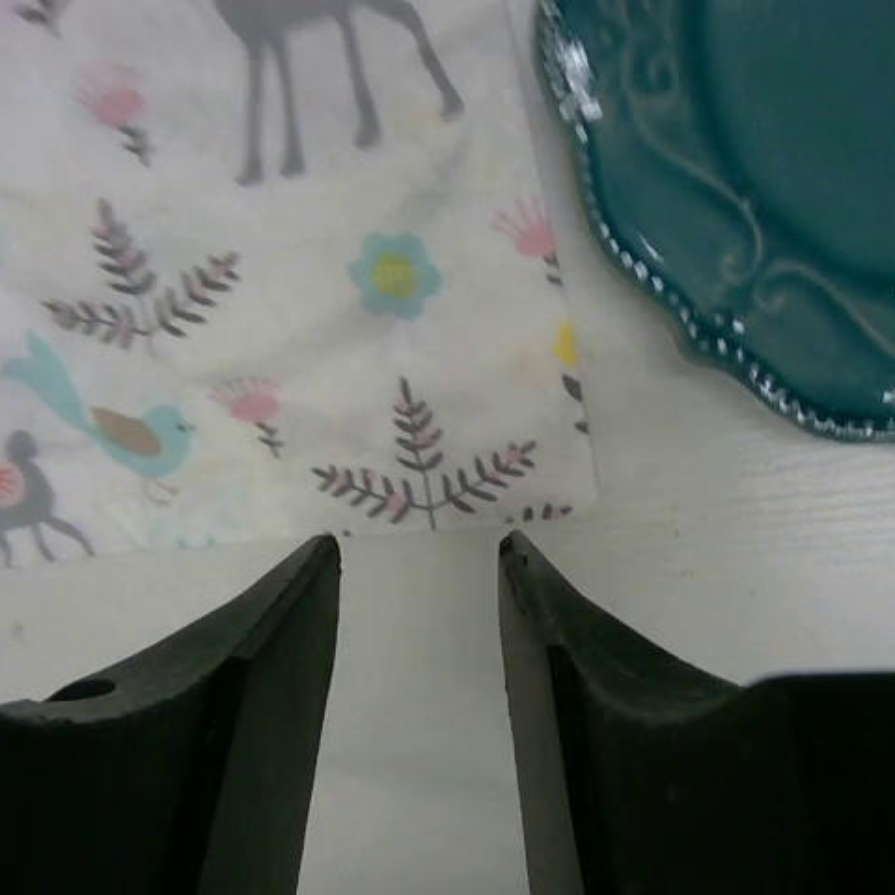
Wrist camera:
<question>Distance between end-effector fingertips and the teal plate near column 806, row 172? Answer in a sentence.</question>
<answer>The Euclidean distance from the gripper fingertips to the teal plate near column 806, row 172 is 13.2 centimetres.</answer>
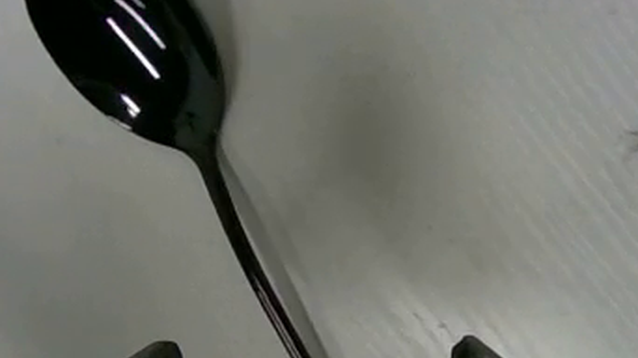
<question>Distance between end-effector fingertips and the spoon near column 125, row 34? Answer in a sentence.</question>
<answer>The Euclidean distance from the gripper fingertips to the spoon near column 125, row 34 is 7.8 centimetres.</answer>
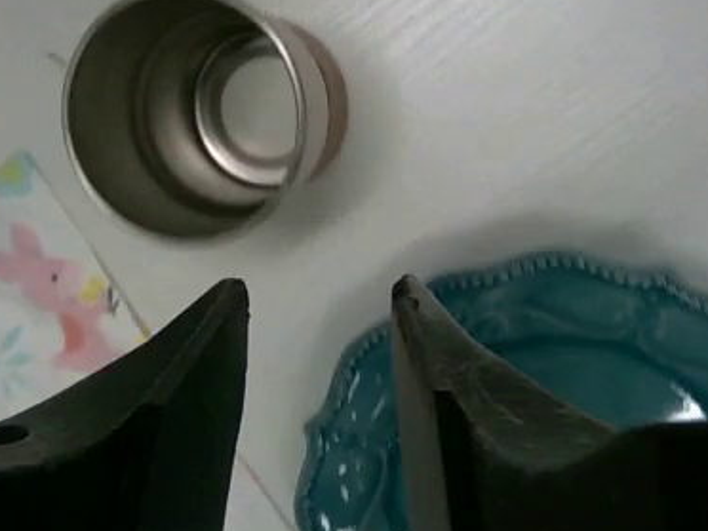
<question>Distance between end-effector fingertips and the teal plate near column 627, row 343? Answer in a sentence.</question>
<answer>The Euclidean distance from the gripper fingertips to the teal plate near column 627, row 343 is 16.7 centimetres.</answer>
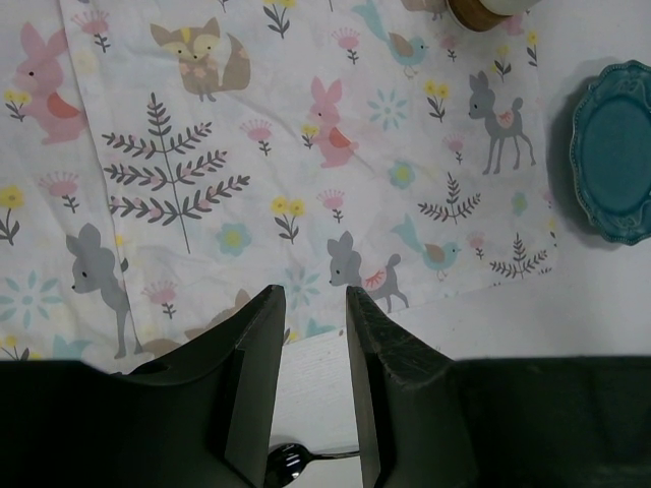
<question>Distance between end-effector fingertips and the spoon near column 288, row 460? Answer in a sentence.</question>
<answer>The Euclidean distance from the gripper fingertips to the spoon near column 288, row 460 is 24.3 centimetres.</answer>
